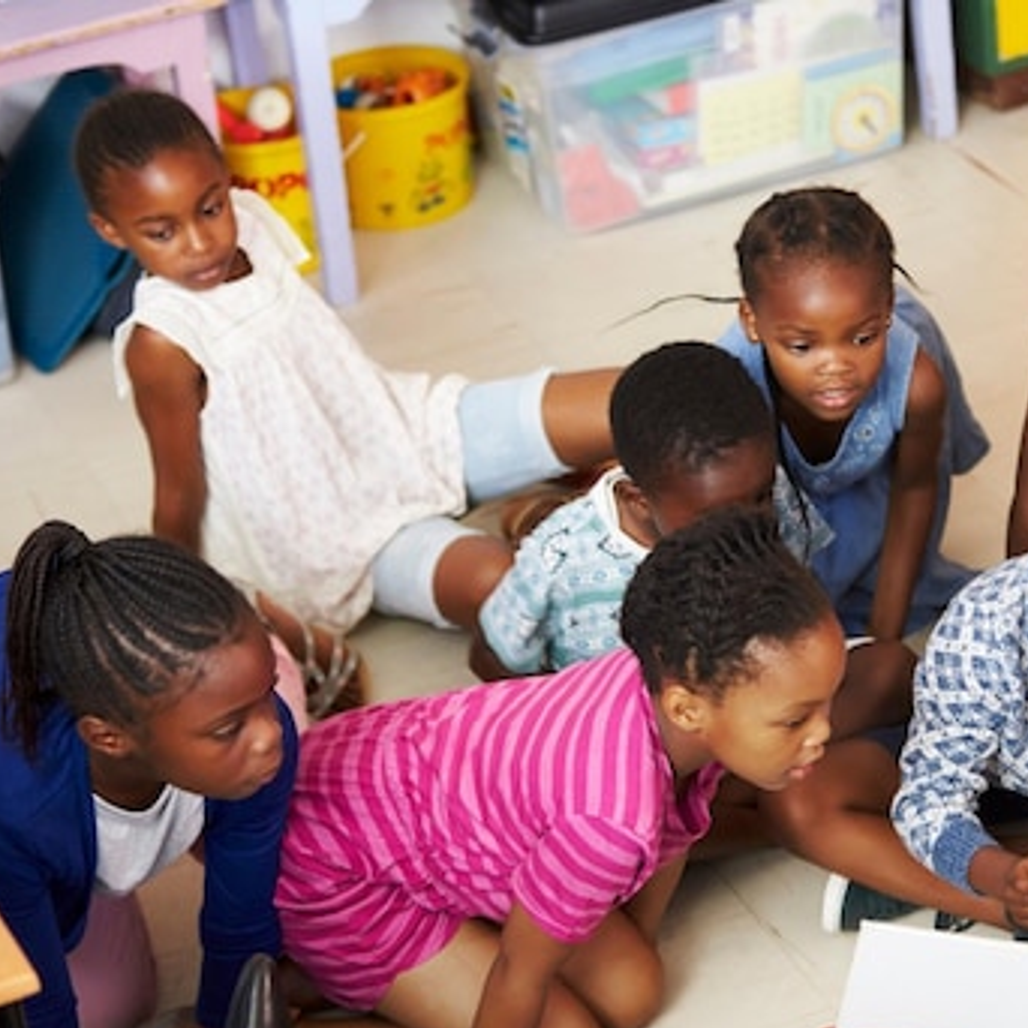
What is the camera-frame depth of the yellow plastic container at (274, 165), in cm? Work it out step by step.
Edge pixels: (261, 85), (303, 273)
Physical size across the view ≈ 26.6 cm
Size in the image = √((303 - 261)² + (273 - 85)²) = 193 px
Focal length ≈ 2650 px
Depth = focal length · physical size / size in the image = 2650 · 26.6 / 193 = 365.2 cm
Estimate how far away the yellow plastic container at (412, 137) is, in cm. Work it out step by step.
Edge pixels: (403, 44), (403, 229)
Physical size across the view ≈ 27.1 cm
Size in the image = 229 - 44 = 185 px
Depth = focal length · physical size / size in the image = 2650 · 27.1 / 185 = 388.2 cm
